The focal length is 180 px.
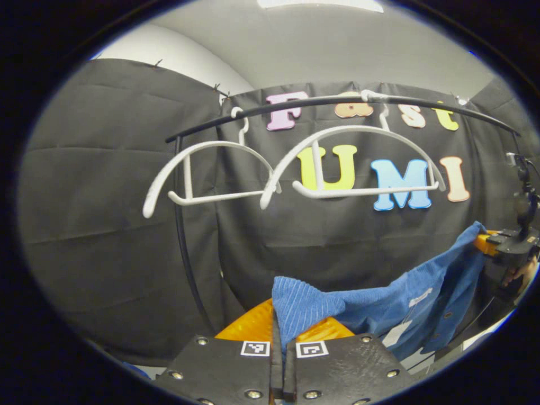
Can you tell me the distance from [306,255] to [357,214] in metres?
0.35

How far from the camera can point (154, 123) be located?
0.77 m

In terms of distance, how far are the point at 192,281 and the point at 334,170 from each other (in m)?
0.86

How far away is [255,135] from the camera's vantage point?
108.7 centimetres

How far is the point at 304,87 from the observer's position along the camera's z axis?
1.02 m

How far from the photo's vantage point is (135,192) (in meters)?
0.68

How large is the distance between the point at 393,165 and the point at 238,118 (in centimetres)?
84.8

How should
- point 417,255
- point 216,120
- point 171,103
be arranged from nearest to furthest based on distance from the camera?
point 216,120, point 417,255, point 171,103

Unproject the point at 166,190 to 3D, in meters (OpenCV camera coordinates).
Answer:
(-0.555, -0.071, 0.845)

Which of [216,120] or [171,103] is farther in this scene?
[171,103]

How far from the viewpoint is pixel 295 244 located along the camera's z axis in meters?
0.87

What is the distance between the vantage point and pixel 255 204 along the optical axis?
0.97m

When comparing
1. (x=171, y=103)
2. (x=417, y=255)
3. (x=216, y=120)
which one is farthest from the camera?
(x=171, y=103)

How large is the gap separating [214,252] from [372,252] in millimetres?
867

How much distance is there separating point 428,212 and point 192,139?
1.44 meters

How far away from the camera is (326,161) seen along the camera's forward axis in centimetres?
92.1

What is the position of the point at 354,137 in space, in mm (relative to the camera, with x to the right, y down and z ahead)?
(466, -417, 866)

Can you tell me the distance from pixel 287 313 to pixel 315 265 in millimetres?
811

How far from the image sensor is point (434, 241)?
62.6cm

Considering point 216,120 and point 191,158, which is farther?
point 191,158

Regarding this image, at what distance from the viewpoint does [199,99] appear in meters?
1.05

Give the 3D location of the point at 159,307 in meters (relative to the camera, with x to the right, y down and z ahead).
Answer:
(-0.591, 0.610, 0.642)

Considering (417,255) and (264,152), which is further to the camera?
(264,152)
